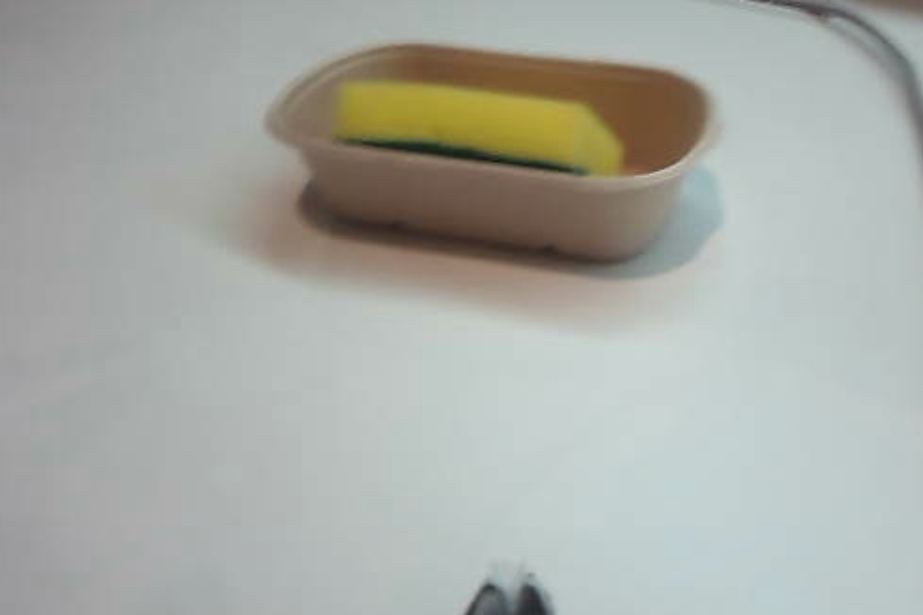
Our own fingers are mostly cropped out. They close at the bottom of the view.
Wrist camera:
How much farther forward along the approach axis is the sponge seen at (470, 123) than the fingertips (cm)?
25.9
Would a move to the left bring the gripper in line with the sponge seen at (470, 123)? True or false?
True.
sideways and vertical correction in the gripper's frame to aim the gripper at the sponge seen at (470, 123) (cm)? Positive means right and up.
-4.2, -4.8
